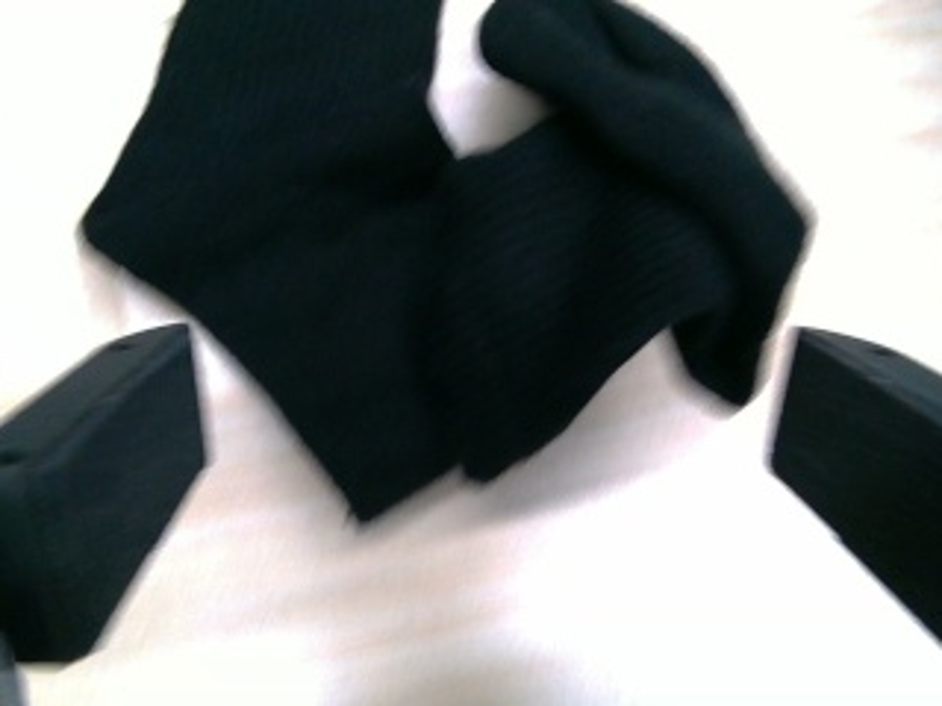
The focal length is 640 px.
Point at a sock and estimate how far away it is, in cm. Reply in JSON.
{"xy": [263, 210], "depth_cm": 17.0}
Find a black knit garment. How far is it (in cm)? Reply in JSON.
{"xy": [428, 289], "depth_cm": 16.9}
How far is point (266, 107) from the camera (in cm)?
17.5
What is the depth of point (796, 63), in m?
0.192
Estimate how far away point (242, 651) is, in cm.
15.2
